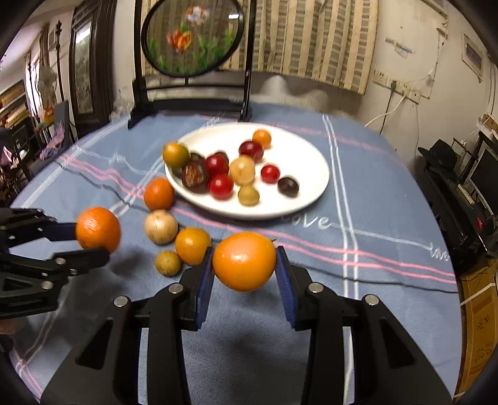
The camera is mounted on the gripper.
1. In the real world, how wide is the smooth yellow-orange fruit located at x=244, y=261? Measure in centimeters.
~3.6 cm
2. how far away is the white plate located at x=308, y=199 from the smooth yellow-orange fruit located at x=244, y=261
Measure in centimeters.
~15.2 cm
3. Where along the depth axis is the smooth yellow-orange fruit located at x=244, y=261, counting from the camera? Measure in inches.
~3.9 in
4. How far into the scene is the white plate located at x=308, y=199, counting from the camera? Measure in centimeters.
~22.5 cm
